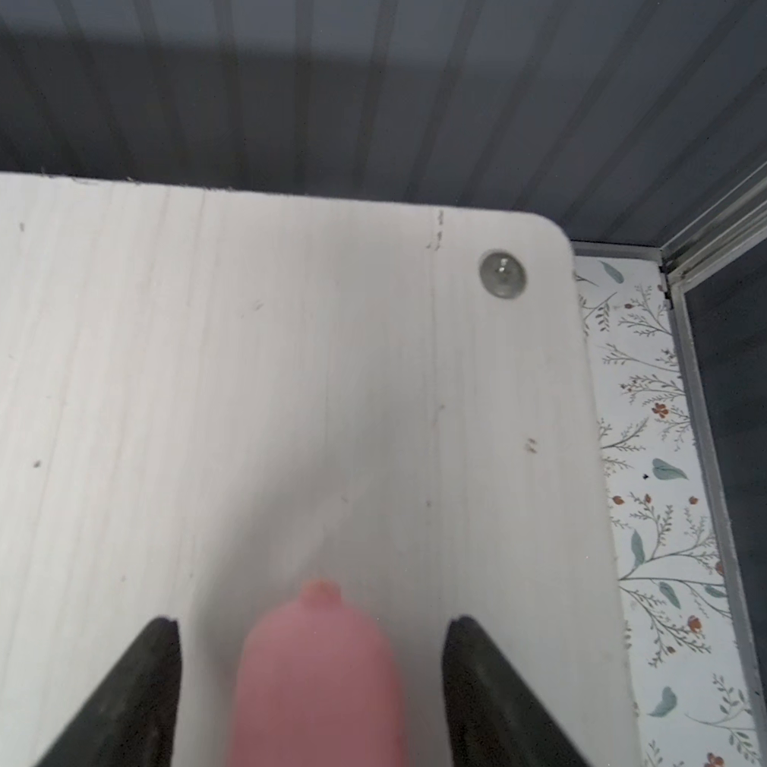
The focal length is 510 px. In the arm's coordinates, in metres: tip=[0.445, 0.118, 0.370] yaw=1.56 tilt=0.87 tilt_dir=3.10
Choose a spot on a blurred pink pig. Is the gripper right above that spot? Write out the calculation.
Blurred pink pig: at (316, 696)
Where the gripper would land: (309, 644)
Offset right in the image ≈ 0.001 m
Offset up in the image ≈ -0.005 m
Image right, in the arm's axes = (cos(yaw), sin(yaw)) = (cos(1.56), sin(1.56)) = (0.011, 1.000)
Image up, in the arm's axes = (-sin(yaw), cos(yaw)) = (-1.000, 0.011)
Move = offset right * image right + offset up * image up = 0.001 * (0.011, 1.000) + (-0.005) * (-1.000, 0.011) = (0.005, 0.001) m
Goal = tip + move = (0.445, 0.118) + (0.005, 0.001) = (0.450, 0.119) m
Distance to move = sqrt(0.005^2 + 0.001^2) = 0.005 m
Lined up (within 0.02 m)? 0.005 < 0.02, so yes
